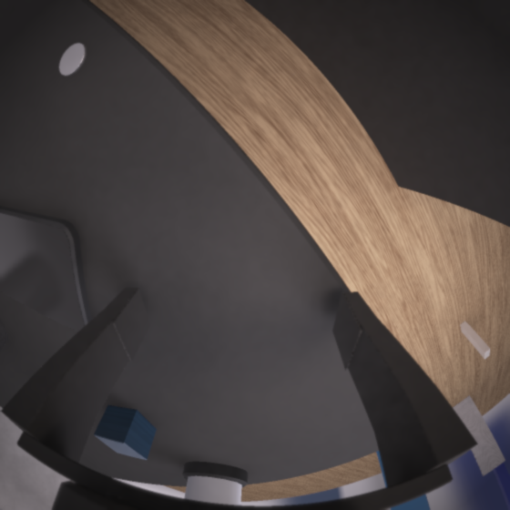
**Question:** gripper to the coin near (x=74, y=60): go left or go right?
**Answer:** I'm going with left.

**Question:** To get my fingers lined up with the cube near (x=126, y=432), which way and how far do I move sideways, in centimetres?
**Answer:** Estimate: 10.0 cm to the left.

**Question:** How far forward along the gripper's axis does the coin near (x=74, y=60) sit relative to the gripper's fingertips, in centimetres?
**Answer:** 1.0 cm from the fingertips.

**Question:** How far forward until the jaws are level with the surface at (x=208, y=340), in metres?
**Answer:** 0.006 m forward.

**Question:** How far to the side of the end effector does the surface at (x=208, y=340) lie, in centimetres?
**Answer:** Approximately 1.8 cm to the left.

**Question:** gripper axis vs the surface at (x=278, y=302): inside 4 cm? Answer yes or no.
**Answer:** Yes

